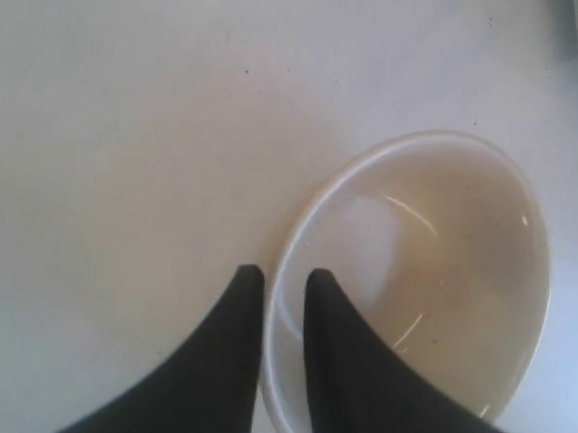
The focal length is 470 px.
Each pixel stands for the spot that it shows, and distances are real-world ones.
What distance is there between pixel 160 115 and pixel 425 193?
0.11 meters

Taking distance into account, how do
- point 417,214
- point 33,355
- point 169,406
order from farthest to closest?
point 417,214 > point 33,355 > point 169,406

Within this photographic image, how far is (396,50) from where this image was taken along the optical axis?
21.5 centimetres

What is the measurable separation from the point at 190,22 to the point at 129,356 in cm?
12.8

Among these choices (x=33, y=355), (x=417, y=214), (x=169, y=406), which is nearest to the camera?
(x=169, y=406)

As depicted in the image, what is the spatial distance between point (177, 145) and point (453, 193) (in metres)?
0.11

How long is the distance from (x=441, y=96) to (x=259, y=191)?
0.10 m

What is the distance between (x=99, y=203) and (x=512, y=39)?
0.21 metres

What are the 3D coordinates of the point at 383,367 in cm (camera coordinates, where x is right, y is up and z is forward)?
(1.6, -2.6, 8.2)

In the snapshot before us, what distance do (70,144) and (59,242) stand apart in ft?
0.11

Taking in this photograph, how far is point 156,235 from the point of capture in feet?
0.60

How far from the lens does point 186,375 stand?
77 millimetres

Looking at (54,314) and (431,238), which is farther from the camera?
(431,238)

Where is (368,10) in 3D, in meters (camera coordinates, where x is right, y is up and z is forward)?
(0.035, 0.092, 0.208)

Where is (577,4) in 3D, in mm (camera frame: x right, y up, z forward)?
(137, 101, 222)

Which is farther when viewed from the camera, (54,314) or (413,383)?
(54,314)

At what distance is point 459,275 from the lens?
0.21 meters

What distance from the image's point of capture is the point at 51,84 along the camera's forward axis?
0.16 meters

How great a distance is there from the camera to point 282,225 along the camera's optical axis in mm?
201

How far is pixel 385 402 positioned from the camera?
71mm

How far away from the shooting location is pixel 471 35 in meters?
0.23

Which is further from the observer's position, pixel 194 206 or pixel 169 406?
pixel 194 206

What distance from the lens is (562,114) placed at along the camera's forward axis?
26.1 centimetres
